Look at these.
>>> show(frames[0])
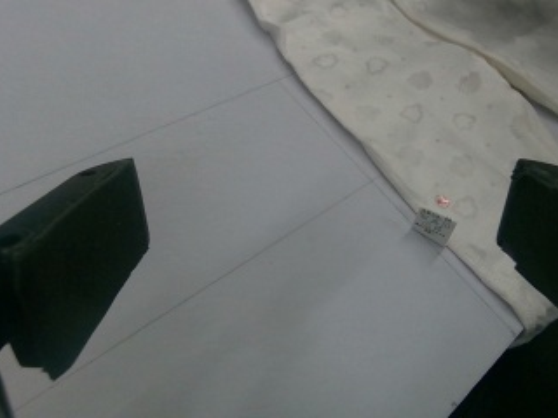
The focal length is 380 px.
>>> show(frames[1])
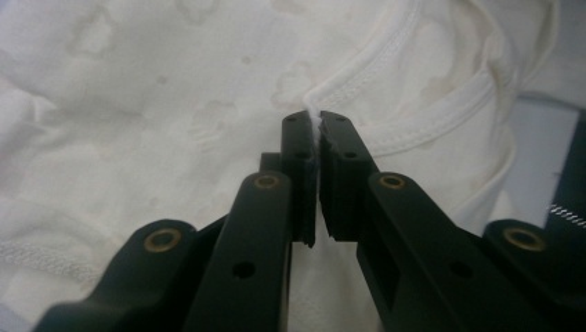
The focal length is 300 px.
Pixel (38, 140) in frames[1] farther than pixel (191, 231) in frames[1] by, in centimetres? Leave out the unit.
3.7

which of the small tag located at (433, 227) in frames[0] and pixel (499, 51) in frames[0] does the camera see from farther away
pixel (499, 51) in frames[0]

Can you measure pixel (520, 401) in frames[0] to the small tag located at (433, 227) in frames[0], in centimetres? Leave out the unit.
8.7

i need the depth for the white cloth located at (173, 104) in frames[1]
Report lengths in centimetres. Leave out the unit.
11.1

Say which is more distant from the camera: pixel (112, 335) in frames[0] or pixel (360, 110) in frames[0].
pixel (360, 110) in frames[0]

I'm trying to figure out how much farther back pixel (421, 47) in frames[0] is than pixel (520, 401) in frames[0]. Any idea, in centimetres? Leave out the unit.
10.7

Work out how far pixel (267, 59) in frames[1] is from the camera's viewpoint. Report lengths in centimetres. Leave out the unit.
11.5

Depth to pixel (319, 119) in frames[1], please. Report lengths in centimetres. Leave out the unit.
10.2

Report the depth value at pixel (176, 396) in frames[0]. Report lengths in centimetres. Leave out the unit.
14.9

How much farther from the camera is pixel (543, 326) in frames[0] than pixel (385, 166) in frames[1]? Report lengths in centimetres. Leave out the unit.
8.3

